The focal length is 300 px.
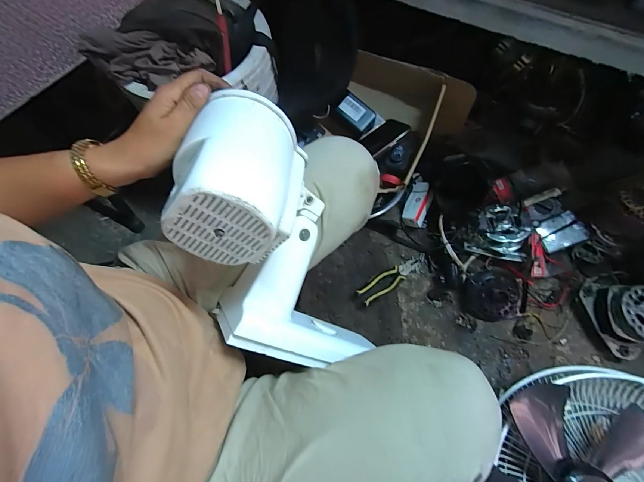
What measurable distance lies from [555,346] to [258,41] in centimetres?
87.4

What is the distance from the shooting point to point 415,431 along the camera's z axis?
273 mm

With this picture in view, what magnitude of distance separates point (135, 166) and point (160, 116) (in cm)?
5.3

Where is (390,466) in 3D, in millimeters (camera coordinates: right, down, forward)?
(62, 205, 269)

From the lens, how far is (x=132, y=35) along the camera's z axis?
18.01 inches

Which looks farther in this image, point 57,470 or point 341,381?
point 341,381

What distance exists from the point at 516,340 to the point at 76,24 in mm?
1048

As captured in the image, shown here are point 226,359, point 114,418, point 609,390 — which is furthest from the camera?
point 609,390

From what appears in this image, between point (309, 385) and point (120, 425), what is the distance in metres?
0.20

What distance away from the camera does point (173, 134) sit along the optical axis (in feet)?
0.92

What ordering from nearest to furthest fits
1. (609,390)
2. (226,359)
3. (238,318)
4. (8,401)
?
(8,401)
(238,318)
(226,359)
(609,390)

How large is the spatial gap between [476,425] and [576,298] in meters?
0.64

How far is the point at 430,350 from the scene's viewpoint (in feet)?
1.13

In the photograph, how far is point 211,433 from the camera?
320 millimetres

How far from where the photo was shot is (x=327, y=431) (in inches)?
11.58

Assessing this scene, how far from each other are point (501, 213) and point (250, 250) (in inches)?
25.71

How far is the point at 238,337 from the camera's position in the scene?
1.065 ft

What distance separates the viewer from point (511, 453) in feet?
1.72

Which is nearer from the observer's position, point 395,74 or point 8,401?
point 8,401

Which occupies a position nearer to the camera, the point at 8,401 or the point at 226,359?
the point at 8,401

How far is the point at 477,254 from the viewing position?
2.403 ft

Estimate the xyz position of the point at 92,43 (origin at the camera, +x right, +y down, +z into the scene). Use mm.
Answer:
(-352, -305, 457)

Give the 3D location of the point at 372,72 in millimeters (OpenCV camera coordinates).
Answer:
(105, -345, 609)
